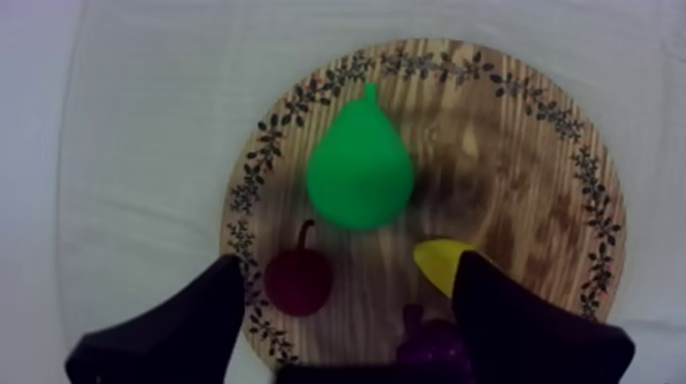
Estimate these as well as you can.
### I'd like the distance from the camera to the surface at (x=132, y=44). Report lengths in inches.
13.2 in.

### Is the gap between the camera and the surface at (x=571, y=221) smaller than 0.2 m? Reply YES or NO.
NO.

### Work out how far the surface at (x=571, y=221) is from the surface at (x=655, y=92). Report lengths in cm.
13.8 cm.

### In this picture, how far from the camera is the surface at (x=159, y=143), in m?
0.337 m.

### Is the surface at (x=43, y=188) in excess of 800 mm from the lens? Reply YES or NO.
NO.

